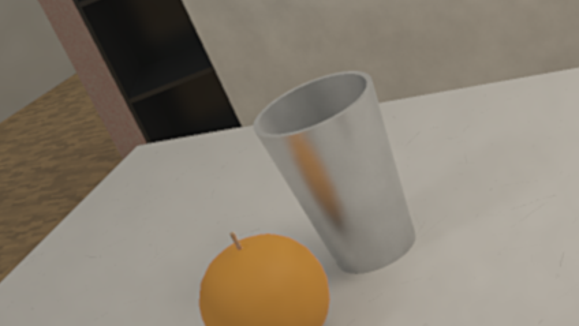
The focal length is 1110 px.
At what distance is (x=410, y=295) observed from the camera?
23.17 inches

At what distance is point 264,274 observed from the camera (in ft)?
1.813

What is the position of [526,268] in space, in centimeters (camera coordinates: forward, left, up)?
(56.7, -12.1, -5.4)

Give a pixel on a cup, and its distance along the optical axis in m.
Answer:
(340, 168), 0.590 m

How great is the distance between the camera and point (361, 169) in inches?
23.42

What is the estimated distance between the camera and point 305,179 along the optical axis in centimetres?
59.8

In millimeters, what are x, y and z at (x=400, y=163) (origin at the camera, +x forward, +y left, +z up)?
(733, -73, 0)

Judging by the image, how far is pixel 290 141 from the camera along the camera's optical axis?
0.584 metres

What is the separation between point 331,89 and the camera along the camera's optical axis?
0.638 metres

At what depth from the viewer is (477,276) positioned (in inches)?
22.78

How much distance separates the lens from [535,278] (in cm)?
55.5
